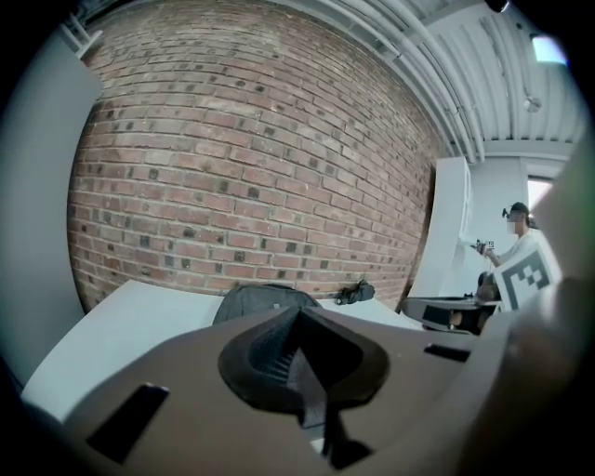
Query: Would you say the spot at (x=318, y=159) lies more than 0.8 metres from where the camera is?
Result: No.
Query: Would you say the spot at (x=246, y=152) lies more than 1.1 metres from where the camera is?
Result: No.
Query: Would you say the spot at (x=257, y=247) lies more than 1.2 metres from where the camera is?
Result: No.
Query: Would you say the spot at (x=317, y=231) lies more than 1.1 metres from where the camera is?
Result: No.
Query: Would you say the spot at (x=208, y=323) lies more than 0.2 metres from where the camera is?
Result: Yes.
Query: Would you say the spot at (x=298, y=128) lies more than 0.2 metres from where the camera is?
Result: Yes.
